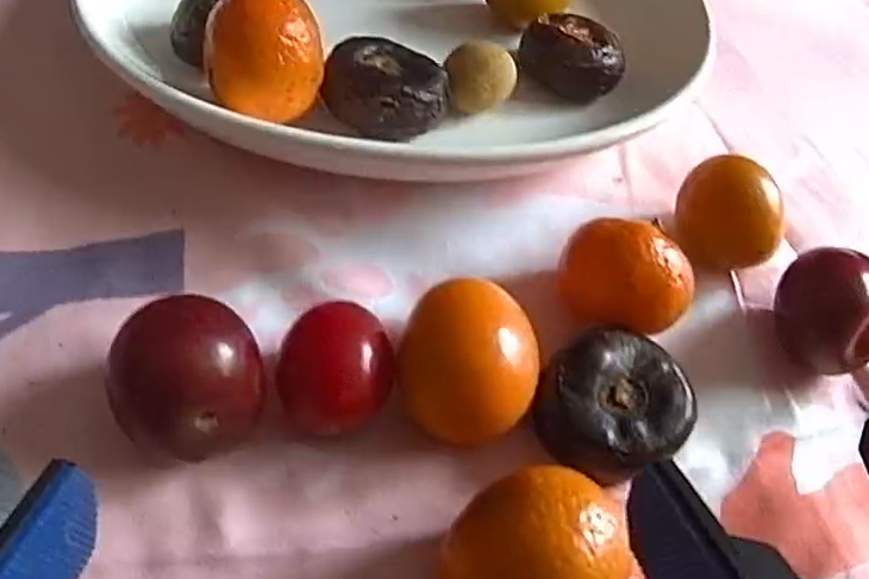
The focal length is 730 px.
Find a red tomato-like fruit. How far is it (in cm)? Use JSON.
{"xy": [335, 360], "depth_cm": 16.6}
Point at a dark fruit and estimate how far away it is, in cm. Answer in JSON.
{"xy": [612, 409], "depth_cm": 16.6}
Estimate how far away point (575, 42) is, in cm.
24.7
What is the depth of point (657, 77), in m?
0.253
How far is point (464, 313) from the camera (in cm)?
16.7
